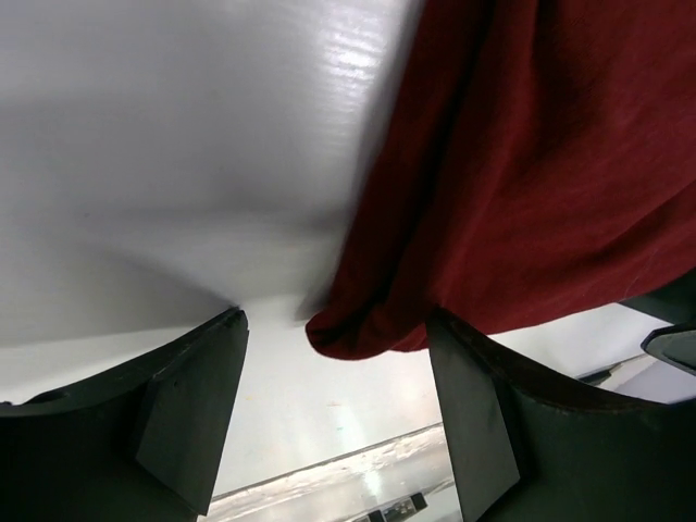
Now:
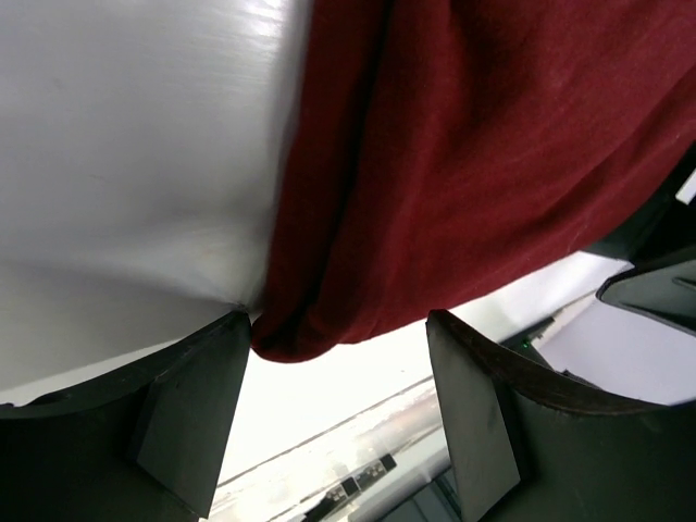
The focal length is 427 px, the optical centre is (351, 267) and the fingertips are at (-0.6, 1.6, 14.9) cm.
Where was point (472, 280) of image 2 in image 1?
[525, 305]
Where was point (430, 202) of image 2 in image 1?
[491, 225]
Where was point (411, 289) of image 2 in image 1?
[463, 305]
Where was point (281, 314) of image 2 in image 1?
[347, 309]
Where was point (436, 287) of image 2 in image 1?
[488, 307]
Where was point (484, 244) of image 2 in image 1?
[540, 271]
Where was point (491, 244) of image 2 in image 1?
[546, 271]
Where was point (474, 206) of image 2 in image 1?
[533, 232]
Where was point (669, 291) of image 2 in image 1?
out of view
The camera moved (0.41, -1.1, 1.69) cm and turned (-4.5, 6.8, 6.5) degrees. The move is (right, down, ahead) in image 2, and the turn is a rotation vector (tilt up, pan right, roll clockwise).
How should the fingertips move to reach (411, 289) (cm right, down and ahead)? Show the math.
In image 1: (463, 305)
Lens distortion: small
With the camera's turn undone = (463, 305) rotated by (4.5, -6.8, -6.5) degrees = (412, 261)
Disparity in y = 261 − 289 = -28 px
Pixels from centre = 261 − 267 = -6 px
Depth = (focal length × move down − pixels from centre × move ahead) ÷ disparity = (427 × (-1.1) − (-6) × 1.69) ÷ (-28) = (-469.7 − (-10.14)) ÷ (-28) = -459.56 ÷ (-28) = 16.4 cm
Right of the camera = (x − centre x) × depth ÷ focal length = (411 − 351) × 16.4 ÷ 427 = 2.3 cm
Down from the camera = (y − centre y) × depth ÷ focal length = (289 − 267) × 16.4 ÷ 427 = 0.8 cm
From the fingertips = (right, down, depth) − fingertips = (2.3, 0.8, 16.4) − (-0.6, 1.6, 14.9) = (2.9, -0.8, 1.5) cm
Would the fingertips close on that exact spot? maybe
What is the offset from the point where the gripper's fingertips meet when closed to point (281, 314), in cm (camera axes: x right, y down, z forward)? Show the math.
In image 1: (347, 309)
Lens distortion: small
With the camera's turn undone = (347, 309) rotated by (4.5, -6.8, -6.5) degrees = (299, 279)
Disparity in y = 279 − 314 = -35 px
Pixels from centre = 279 − 267 = 12 px
Depth = (focal length × move down − pixels from centre × move ahead) ÷ disparity = (427 × (-1.1) − 12 × 1.69) ÷ (-35) = (-469.7 − 20.28) ÷ (-35) = -489.98 ÷ (-35) = 14.0 cm
Right of the camera = (x − centre x) × depth ÷ focal length = (281 − 351) × 14.0 ÷ 427 = -2.3 cm
Down from the camera = (y − centre y) × depth ÷ focal length = (314 − 267) × 14.0 ÷ 427 = 1.5 cm
From the fingertips = (right, down, depth) − fingertips = (-2.3, 1.5, 14.0) − (-0.6, 1.6, 14.9) = (-1.7, -0.1, -0.9) cm
Would the fingertips close on that exact spot? yes
